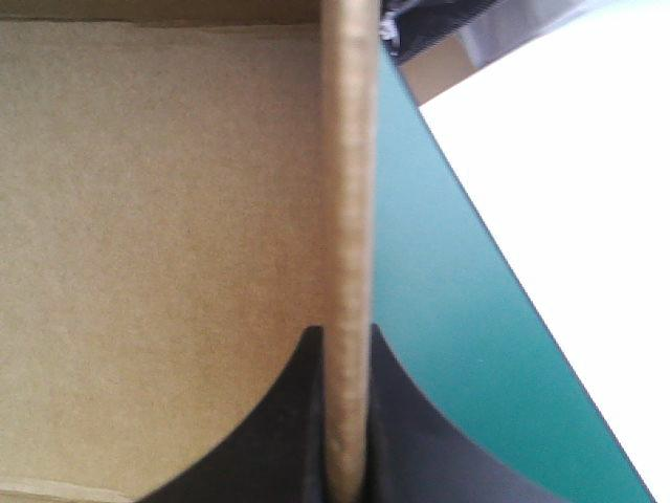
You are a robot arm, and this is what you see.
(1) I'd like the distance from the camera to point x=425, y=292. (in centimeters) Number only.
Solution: 26.4
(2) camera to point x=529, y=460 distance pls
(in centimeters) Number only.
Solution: 27.2
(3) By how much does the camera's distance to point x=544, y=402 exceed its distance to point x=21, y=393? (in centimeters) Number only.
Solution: 9.7
